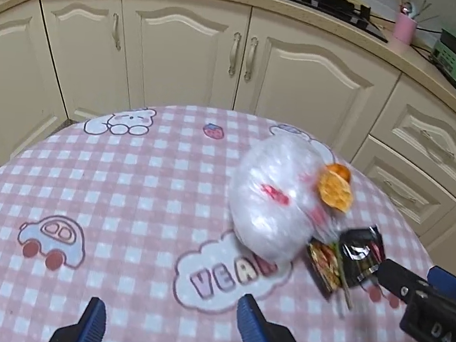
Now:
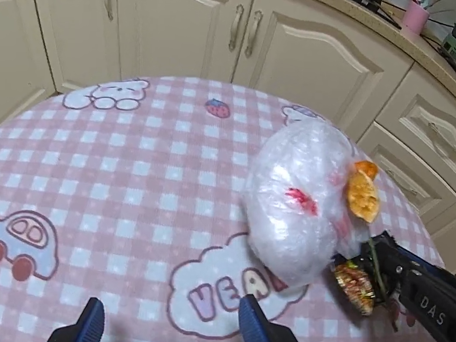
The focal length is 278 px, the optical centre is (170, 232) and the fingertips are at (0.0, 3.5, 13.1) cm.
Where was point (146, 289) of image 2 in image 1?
[156, 273]
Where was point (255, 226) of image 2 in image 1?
[236, 216]
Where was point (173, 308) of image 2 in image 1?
[178, 287]
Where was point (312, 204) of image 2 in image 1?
[283, 197]
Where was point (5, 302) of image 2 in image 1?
[38, 287]
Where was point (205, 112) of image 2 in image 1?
[202, 134]
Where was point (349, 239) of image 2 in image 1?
[326, 227]
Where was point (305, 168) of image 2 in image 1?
[276, 169]
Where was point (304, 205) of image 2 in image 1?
[275, 197]
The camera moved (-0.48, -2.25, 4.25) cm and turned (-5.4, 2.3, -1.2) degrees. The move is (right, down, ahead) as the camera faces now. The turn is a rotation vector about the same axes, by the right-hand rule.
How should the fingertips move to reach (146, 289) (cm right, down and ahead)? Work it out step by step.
Match in image 1: (156, 273)
Lens distortion: small
Without the rotation = (156, 273) rotated by (5.4, -2.3, 1.2) degrees = (144, 246)
Shift in y = 246 - 289 = -43 px
Pixels from centre = 246 - 232 = 14 px
Depth = (focal length · move down - pixels from centre · move ahead) / shift = (278 · (-2.25) - 14 · 4.25) / (-43) = (-625.5 - 59.5) / (-43) = -685 / (-43) = 15.9 cm
Right of the camera = (x - centre x) · depth / focal length = (146 - 170) · 15.9 / 278 = -1.4 cm
Down from the camera = (y - centre y) · depth / focal length = (289 - 232) · 15.9 / 278 = 3.3 cm
Offset = (right, down, depth) - fingertips = (-1.4, 3.3, 15.9) - (0.0, 3.5, 13.1) = (-1.4, -0.2, 2.8) cm
Between the fingers? no
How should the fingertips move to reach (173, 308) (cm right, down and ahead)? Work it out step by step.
Match in image 1: (178, 287)
Lens distortion: small
Without the rotation = (178, 287) rotated by (5.4, -2.3, 1.2) degrees = (166, 260)
Shift in y = 260 - 308 = -48 px
Pixels from centre = 260 - 232 = 28 px
Depth = (focal length · move down - pixels from centre · move ahead) / shift = (278 · (-2.25) - 28 · 4.25) / (-48) = (-625.5 - 119) / (-48) = -744.5 / (-48) = 15.5 cm
Right of the camera ≈ 0.2 cm
Down from the camera ≈ 4.4 cm
Offset = (right, down, depth) - fingertips = (0.2, 4.4, 15.5) - (0.0, 3.5, 13.1) = (0.2, 0.9, 2.4) cm
Between the fingers? no
